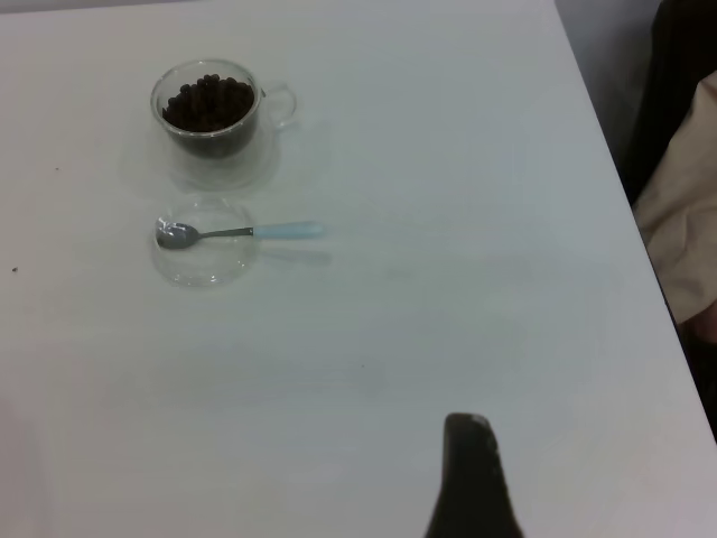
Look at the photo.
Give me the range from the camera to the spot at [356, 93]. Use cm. 65.3 centimeters.
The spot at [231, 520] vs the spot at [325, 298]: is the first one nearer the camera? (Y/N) Y.
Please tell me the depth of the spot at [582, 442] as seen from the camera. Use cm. 47.4 centimeters.
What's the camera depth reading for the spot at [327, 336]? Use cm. 51.9 centimeters.
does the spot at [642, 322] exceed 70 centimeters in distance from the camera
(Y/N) N.
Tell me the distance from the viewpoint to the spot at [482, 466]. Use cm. 10.3 centimeters.
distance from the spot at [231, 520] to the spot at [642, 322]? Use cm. 33.3 centimeters.
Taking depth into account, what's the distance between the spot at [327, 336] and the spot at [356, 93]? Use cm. 26.0 centimeters.
